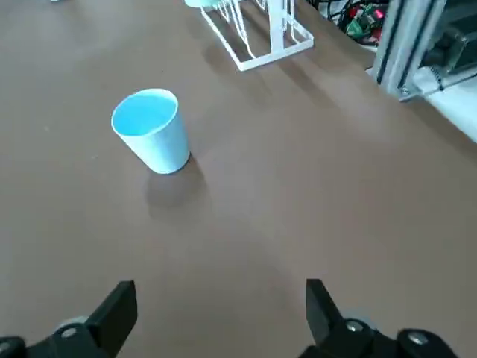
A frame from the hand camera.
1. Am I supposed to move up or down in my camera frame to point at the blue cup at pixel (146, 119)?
up
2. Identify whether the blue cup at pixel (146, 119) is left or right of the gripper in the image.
left
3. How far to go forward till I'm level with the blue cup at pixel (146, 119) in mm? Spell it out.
two hundred sixteen millimetres
